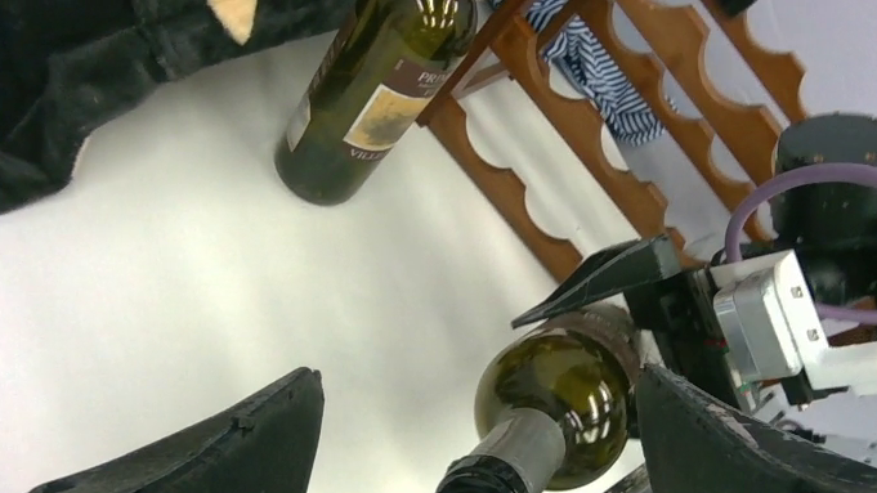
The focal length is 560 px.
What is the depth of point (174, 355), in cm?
35.4
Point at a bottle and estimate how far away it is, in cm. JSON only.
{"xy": [402, 41], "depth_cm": 33.4}
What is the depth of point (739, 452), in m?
0.089
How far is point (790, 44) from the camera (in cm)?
71.0
